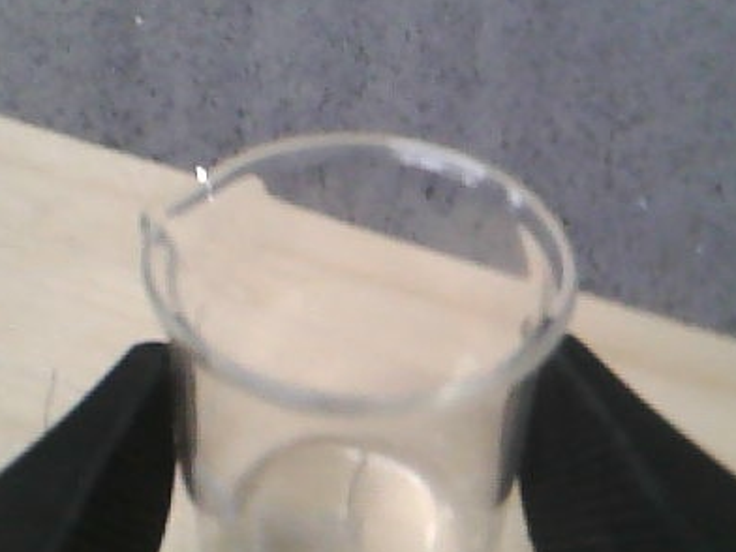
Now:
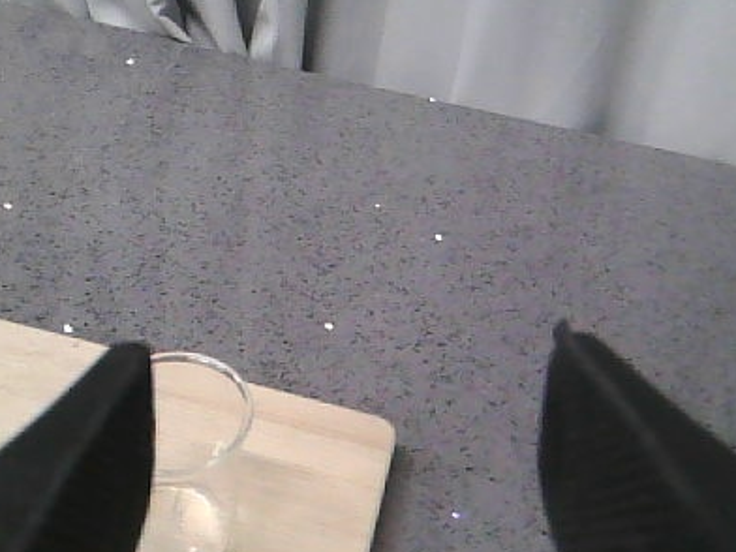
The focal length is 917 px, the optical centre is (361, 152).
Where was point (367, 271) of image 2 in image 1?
[697, 128]
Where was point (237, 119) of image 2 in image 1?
out of view
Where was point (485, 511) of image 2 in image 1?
out of view
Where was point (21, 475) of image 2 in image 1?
on the gripper
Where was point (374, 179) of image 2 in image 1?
[687, 14]
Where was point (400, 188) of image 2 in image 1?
[732, 27]
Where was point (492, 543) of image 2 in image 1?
out of view
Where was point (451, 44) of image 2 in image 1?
out of view
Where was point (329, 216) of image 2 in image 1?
[621, 56]
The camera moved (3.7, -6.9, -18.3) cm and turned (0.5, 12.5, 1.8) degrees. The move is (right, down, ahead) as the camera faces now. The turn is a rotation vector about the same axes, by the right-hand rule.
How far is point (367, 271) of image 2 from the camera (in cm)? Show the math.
Match in image 1: (697, 128)
Lens distortion: small
Corrected for the turn = (697, 128) rotated by (-0.5, -12.5, -1.8) degrees = (483, 130)
Disparity in y = 130 - 271 = -141 px
Pixels from centre = 130 - 152 = -22 px
Depth = (focal length × move down - pixels from centre × move ahead) / disparity = (917 × (-6.9) - (-22) × (-18.3)) / (-141) = (-6327.3 - 402.6) / (-141) = -6729.9 / (-141) = 47.7 cm
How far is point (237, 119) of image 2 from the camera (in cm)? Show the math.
Match in image 1: out of view, so can't triangulate
Estimated depth ≈ 60.2 cm
